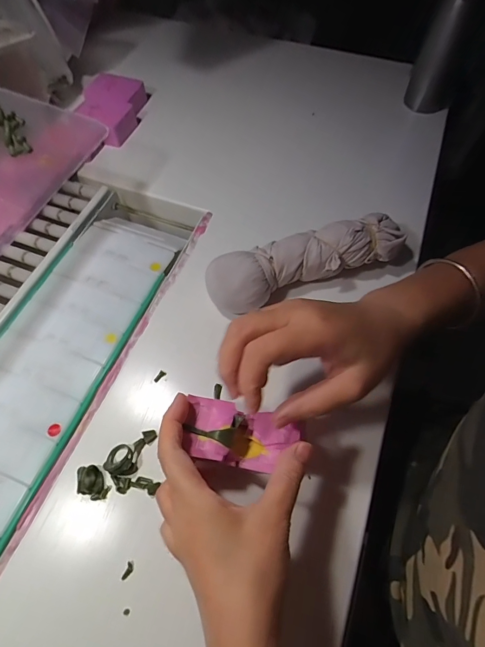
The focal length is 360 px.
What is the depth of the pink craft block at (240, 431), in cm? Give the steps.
Edge pixels: (187, 414), (300, 440)
Actual span ≈ 9.1 cm
Span in the image = √((300 - 187)² + (440 - 414)²) = 116 px
Distance from the camera = focal length × actual span / span in the image = 360 × 9.1 / 116 = 28.2 cm
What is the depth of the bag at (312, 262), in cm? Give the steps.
Edge pixels: (208, 294), (398, 225)
Actual span ≈ 21.3 cm
Span in the image = √((398 - 208)² + (294 - 225)²) = 202 px
Distance from the camera = focal length × actual span / span in the image = 360 × 21.3 / 202 = 38.0 cm
